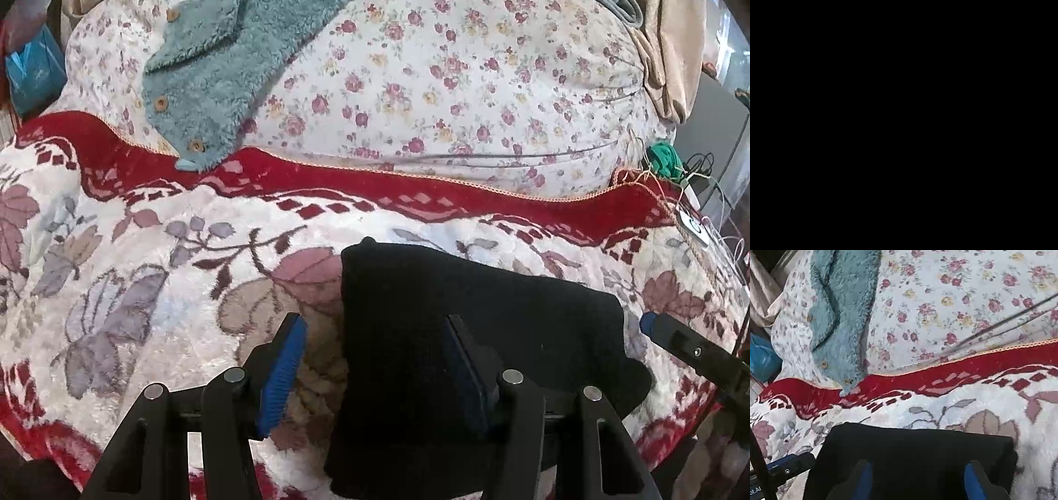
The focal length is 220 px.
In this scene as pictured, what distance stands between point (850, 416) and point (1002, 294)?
1.327 ft

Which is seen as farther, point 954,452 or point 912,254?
point 912,254

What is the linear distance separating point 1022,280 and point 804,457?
457 millimetres

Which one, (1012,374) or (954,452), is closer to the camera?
(954,452)

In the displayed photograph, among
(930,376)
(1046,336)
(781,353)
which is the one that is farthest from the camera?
(781,353)

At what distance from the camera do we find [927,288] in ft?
1.595

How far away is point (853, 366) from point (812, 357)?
259 millimetres

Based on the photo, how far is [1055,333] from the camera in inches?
13.82

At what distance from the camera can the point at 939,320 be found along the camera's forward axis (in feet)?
1.553

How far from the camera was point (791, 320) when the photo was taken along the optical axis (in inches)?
34.53

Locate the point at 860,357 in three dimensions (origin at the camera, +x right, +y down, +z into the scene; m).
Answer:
(-0.120, -0.050, 0.614)

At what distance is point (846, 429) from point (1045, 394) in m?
0.258

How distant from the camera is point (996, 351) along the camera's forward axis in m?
0.421

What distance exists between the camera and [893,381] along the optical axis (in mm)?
556

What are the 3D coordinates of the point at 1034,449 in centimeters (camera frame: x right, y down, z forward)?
(12.9, 6.9, 18.5)

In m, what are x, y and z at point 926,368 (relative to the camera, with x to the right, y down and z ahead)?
(0.051, -0.016, 0.522)

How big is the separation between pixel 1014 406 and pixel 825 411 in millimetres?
507

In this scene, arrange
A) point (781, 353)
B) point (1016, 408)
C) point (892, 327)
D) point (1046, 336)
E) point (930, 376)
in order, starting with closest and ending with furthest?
1. point (1016, 408)
2. point (1046, 336)
3. point (930, 376)
4. point (892, 327)
5. point (781, 353)

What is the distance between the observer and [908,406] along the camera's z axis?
387 millimetres

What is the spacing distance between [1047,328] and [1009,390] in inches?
7.17

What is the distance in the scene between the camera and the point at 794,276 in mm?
741

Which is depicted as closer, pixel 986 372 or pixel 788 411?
pixel 986 372

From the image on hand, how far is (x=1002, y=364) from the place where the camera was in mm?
366
